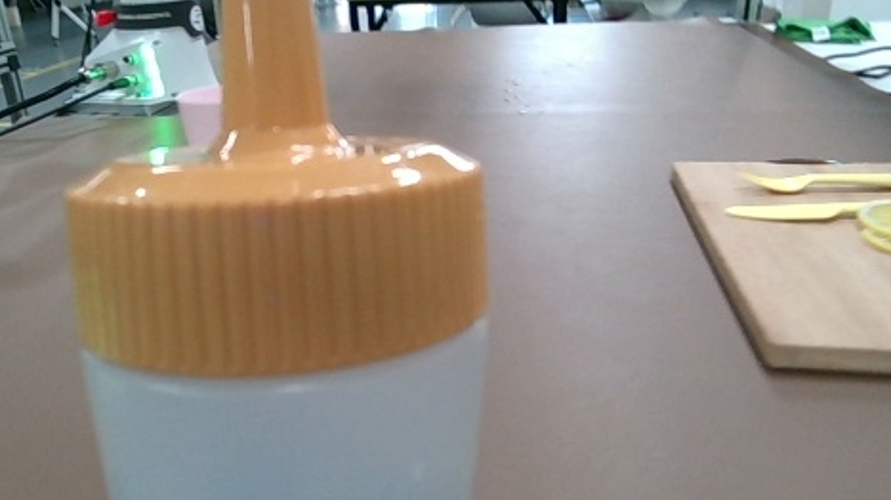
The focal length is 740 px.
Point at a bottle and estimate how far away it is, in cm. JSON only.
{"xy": [281, 283], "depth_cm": 8.1}
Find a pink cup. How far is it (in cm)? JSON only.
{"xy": [201, 102], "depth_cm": 56.1}
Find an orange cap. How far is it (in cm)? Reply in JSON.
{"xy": [298, 249], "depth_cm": 8.2}
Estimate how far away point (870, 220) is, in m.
0.530
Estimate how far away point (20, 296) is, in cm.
54.4
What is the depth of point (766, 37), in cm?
139.5
